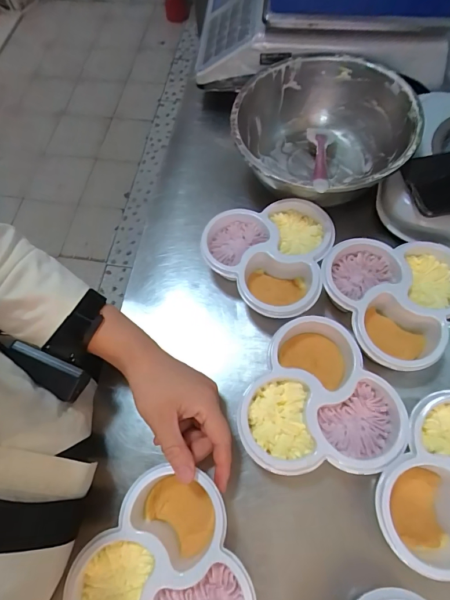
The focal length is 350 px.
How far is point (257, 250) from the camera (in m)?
0.367
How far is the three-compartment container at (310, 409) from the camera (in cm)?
33.1
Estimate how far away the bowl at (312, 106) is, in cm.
43.3
